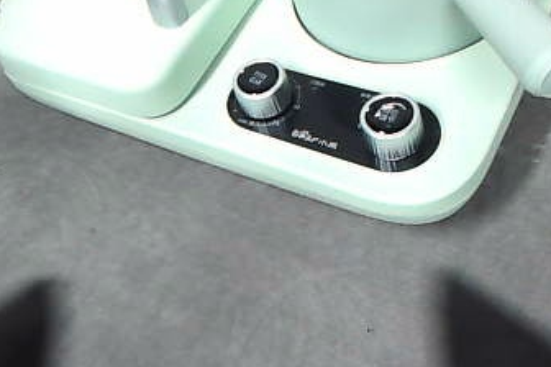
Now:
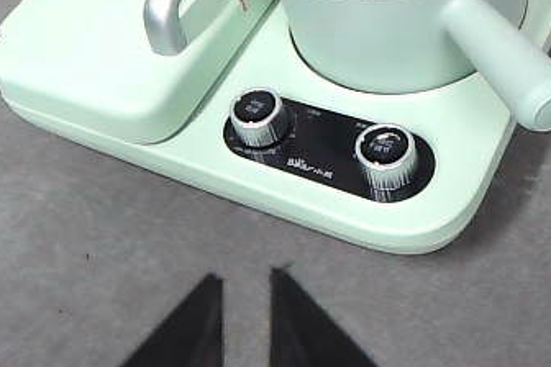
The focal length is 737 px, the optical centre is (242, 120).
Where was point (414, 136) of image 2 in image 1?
[419, 105]
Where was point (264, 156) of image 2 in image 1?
[269, 128]
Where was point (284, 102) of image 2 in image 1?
[288, 73]
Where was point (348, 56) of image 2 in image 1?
[352, 25]
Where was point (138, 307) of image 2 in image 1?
[144, 280]
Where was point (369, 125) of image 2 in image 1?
[374, 95]
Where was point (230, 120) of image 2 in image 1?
[233, 92]
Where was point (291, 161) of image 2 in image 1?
[295, 132]
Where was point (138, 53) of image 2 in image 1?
[140, 26]
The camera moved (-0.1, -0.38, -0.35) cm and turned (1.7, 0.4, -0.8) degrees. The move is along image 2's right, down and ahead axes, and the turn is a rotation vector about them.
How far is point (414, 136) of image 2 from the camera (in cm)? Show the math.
In image 1: (419, 105)
Lens distortion: small
Without the rotation = (419, 105) rotated by (-1.7, -0.4, 0.8) degrees = (414, 129)
Parallax in y = 129 - 136 = -7 px, too small to triangulate
Depth by eye ≈ 42.1 cm
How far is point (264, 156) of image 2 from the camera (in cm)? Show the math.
In image 1: (269, 128)
Lens distortion: small
Without the rotation = (269, 128) rotated by (-1.7, -0.4, 0.8) degrees = (264, 150)
Parallax in y = 150 - 156 = -6 px, too small to triangulate
Depth by eye ≈ 44.5 cm
